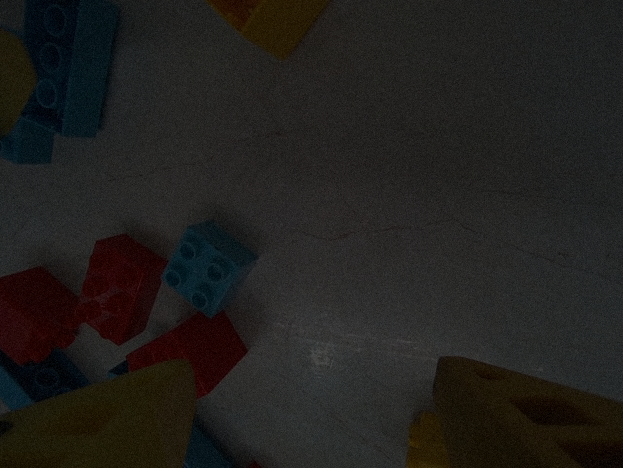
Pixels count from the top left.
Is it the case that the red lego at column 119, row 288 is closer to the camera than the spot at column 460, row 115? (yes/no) No.
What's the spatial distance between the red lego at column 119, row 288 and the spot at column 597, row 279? Approx. 8 in.
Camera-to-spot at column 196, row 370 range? Approx. 6 in.
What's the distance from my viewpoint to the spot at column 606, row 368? Approx. 6 in.
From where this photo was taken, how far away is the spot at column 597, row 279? Approx. 6 in.
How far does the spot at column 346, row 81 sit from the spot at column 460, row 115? Approx. 2 in.
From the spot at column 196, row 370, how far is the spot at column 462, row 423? Approx. 5 in.
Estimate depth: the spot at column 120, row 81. Approx. 7 in.
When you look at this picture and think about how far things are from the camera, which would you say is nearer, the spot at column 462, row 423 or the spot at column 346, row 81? The spot at column 462, row 423.
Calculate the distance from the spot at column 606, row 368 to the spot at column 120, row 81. Approx. 10 in.
